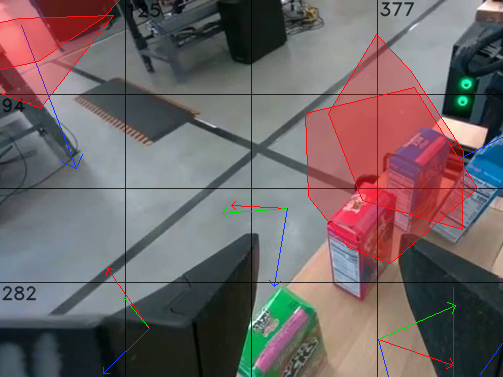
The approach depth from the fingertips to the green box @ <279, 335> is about 11.2 cm.
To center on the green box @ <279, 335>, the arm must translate left.
